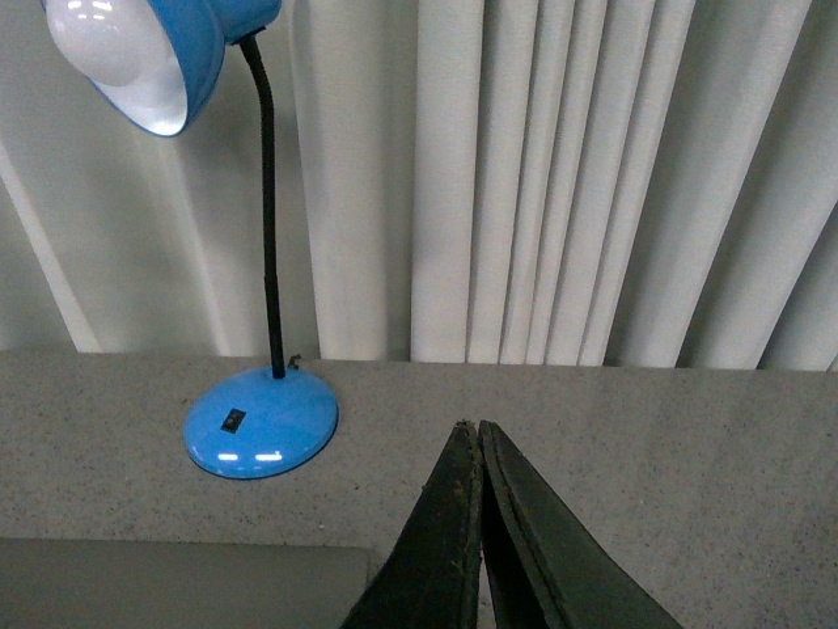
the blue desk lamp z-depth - 28.9 cm
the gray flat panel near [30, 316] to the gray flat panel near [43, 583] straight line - 35.2 cm
